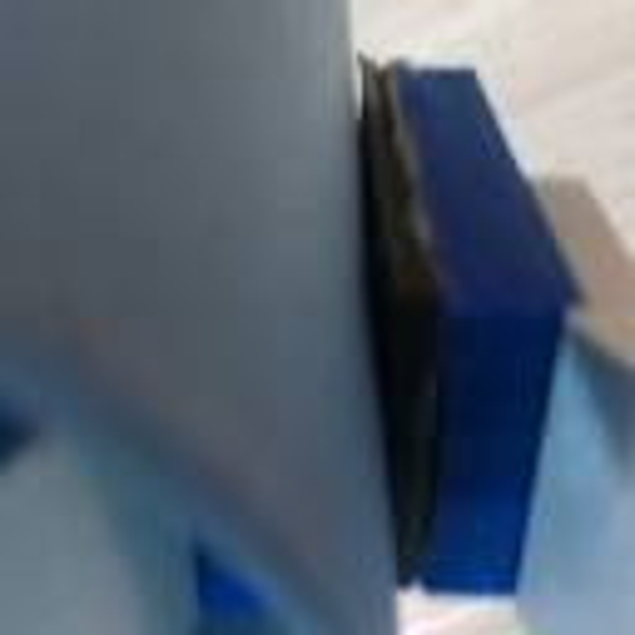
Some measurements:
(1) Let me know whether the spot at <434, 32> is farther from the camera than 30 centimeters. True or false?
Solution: false
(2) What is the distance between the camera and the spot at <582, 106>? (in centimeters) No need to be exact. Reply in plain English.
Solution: Along the camera's viewing axis, the spot at <582, 106> is 15 centimeters out.
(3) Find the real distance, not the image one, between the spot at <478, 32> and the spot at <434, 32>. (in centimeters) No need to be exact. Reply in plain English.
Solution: Going straight from the spot at <478, 32> to the spot at <434, 32> covers 1 centimeter.
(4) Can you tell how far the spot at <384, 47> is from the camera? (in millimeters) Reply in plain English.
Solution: The spot at <384, 47> has a depth from the camera of 136 millimeters.
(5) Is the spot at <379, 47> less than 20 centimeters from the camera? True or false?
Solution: true
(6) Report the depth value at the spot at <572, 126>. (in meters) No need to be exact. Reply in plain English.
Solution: The spot at <572, 126> appears at a camera distance of 0.15 meters.
